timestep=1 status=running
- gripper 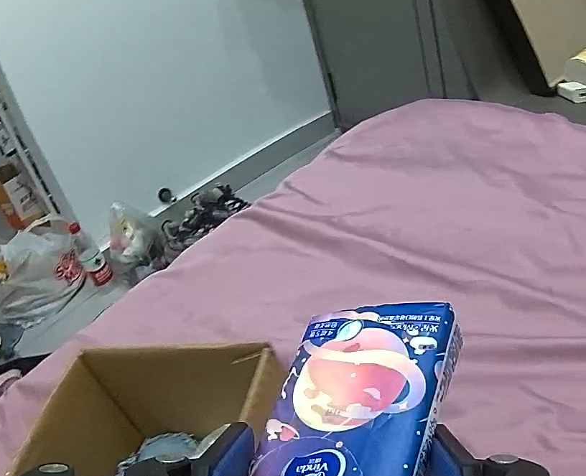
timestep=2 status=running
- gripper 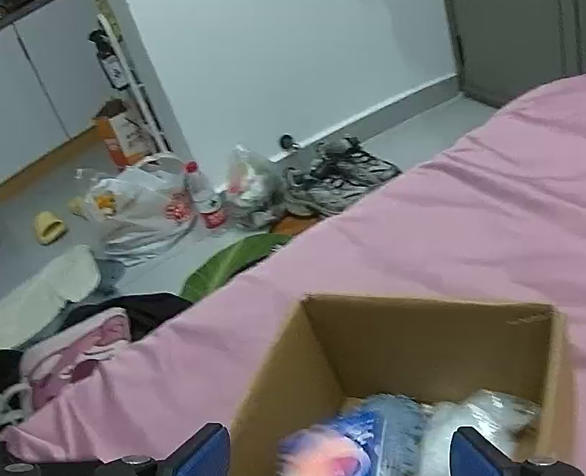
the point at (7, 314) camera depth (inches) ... 53.5
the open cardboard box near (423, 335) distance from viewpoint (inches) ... 10.8
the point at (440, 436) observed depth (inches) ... 9.9
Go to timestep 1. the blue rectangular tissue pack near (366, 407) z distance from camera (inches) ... 4.6
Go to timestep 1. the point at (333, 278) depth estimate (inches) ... 17.0
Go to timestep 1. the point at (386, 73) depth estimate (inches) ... 56.3
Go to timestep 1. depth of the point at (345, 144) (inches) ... 24.7
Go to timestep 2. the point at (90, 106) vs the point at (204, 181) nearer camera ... point at (204, 181)
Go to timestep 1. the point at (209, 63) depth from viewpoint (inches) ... 55.4
